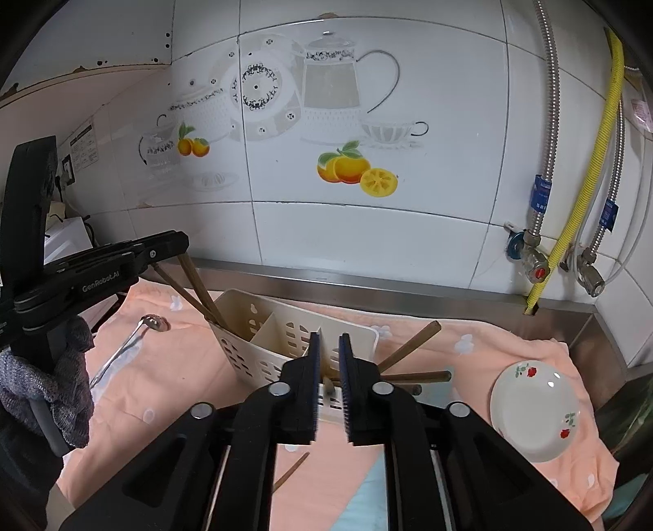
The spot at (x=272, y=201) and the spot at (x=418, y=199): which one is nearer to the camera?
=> the spot at (x=418, y=199)
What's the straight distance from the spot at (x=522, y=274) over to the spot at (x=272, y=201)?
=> 391 millimeters
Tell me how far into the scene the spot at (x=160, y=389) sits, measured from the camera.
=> 319 millimeters
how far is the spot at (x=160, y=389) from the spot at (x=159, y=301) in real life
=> 227 millimeters
